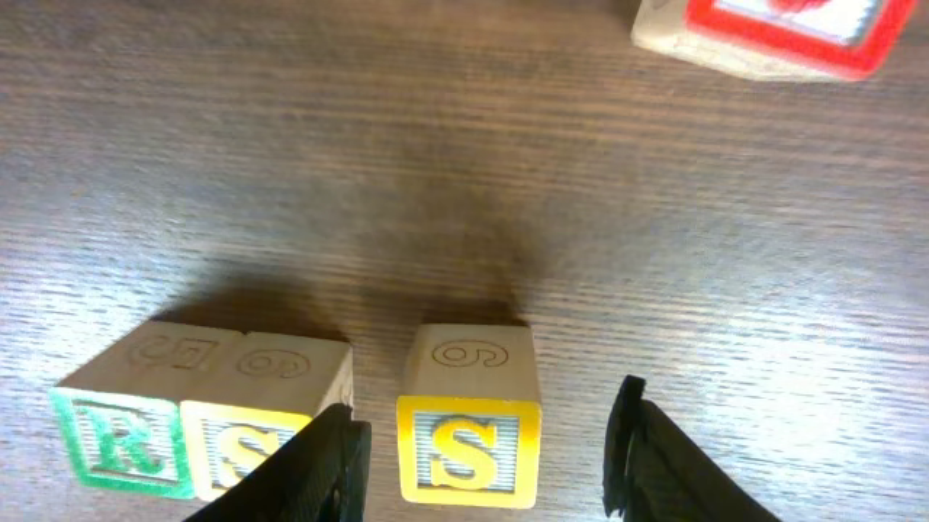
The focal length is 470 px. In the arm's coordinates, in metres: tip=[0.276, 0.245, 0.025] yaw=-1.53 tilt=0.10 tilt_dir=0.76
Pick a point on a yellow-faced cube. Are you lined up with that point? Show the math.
Yellow-faced cube: at (469, 403)
Spot straight below the gripper: (461, 409)
Error right in the picture: about 0.002 m
Error up in the picture: about 0.001 m
Picture right, in the arm's axes = (cos(yaw), sin(yaw)) = (cos(-1.53), sin(-1.53)) = (0.041, -0.999)
Picture up, in the arm's axes = (-sin(yaw), cos(yaw)) = (0.999, 0.041)
Move = error right * picture right + error up * picture up = 0.002 * (0.041, -0.999) + 0.001 * (0.999, 0.041) = (0.001, -0.002) m
Goal = tip + move = (0.276, 0.245) + (0.001, -0.002) = (0.277, 0.243) m
Length of the move = sqrt(0.001^2 + (-0.002)^2) = 0.002 m
Lined up (within 0.02 m)? 0.002 < 0.02, so yes
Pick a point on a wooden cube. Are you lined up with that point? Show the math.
Wooden cube: at (282, 376)
Spot straight below the gripper: (461, 409)
Error right in the picture: about -0.045 m
Error up in the picture: about -0.002 m
Picture right, in the arm's axes = (cos(yaw), sin(yaw)) = (cos(-1.53), sin(-1.53)) = (0.041, -0.999)
Picture up, in the arm's axes = (-sin(yaw), cos(yaw)) = (0.999, 0.041)
Move = error right * picture right + error up * picture up = -0.045 * (0.041, -0.999) + (-0.002) * (0.999, 0.041) = (-0.004, 0.045) m
Goal = tip + move = (0.276, 0.245) + (-0.004, 0.045) = (0.272, 0.290) m
Length of the move = sqrt((-0.004)^2 + 0.045^2) = 0.045 m
Lined up (within 0.02 m)? 0.045 >= 0.02, so no
